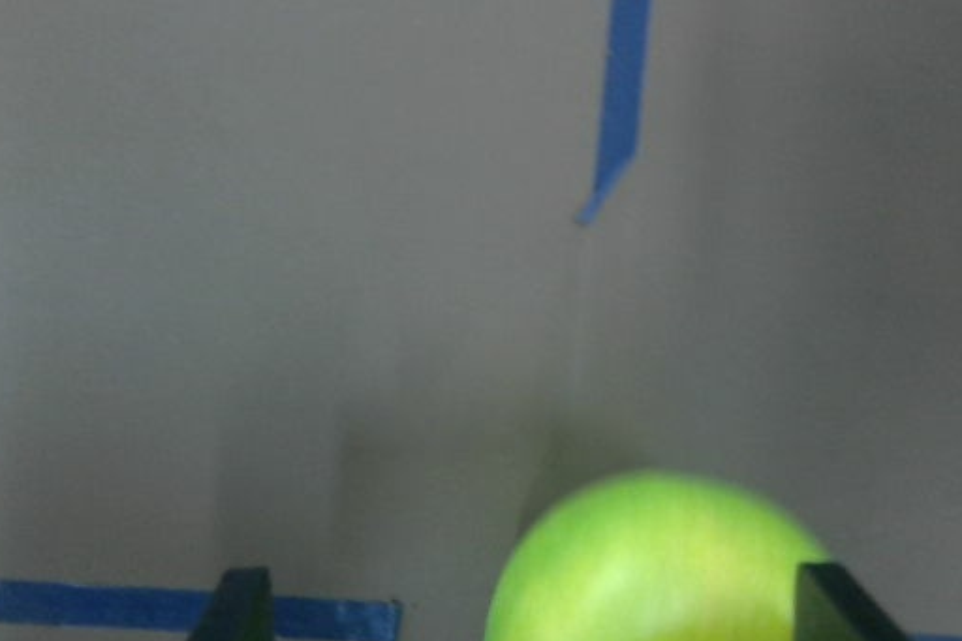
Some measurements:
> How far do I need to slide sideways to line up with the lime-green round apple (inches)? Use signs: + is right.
1.2
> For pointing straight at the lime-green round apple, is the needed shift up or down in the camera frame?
down
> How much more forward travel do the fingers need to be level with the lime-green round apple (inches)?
1.5
